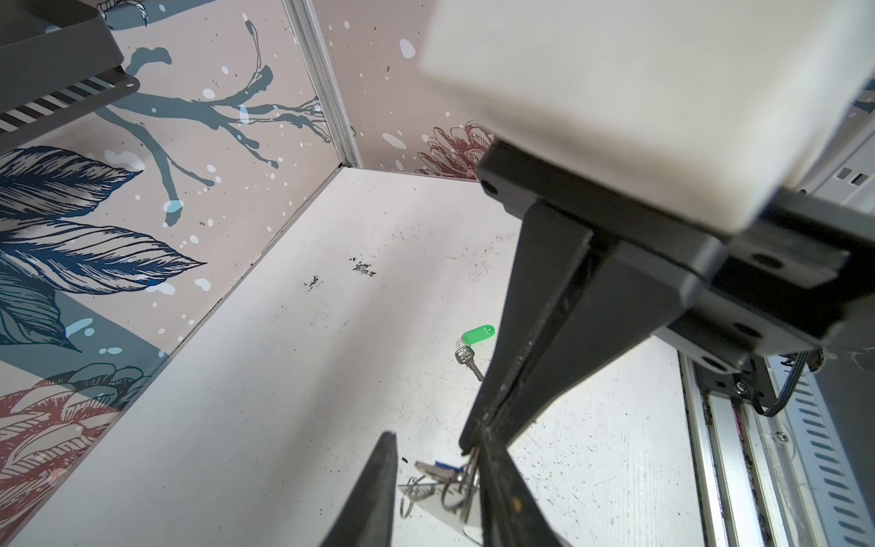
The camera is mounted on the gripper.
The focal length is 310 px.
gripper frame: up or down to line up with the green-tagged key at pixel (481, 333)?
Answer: To aim directly at the green-tagged key at pixel (481, 333), the end effector must shift, in its own frame, down.
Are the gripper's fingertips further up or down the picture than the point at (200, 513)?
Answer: The gripper's fingertips are further up in the picture.
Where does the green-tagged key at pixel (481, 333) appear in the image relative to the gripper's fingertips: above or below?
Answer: In the image, the green-tagged key at pixel (481, 333) is above the gripper's fingertips.
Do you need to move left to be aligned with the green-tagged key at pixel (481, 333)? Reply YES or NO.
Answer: NO
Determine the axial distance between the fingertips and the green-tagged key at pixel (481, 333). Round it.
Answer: The along-axis distance from the fingertips to the green-tagged key at pixel (481, 333) works out to 12 inches.
